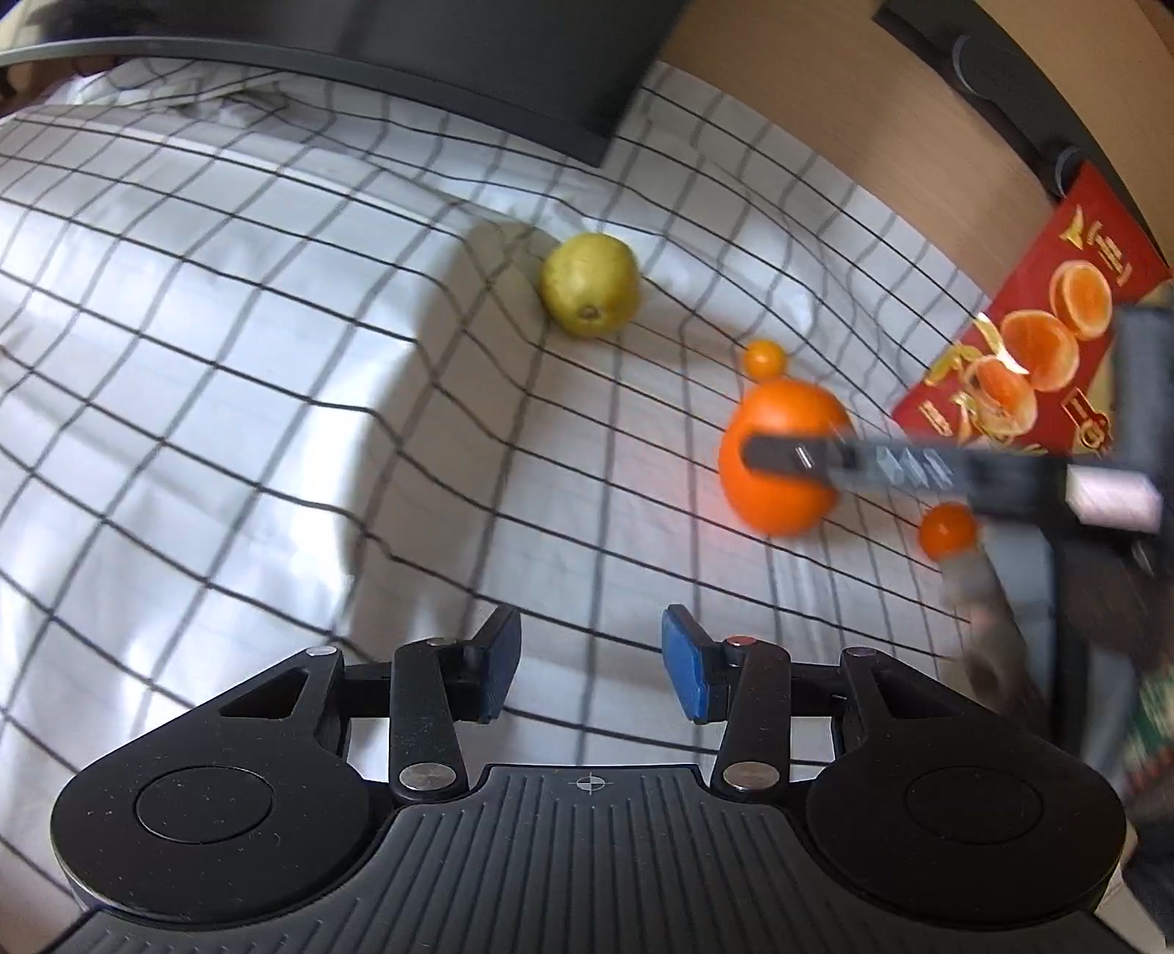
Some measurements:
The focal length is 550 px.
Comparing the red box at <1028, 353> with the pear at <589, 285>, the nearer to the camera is the pear.
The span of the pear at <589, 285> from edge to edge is 2.3 inches.
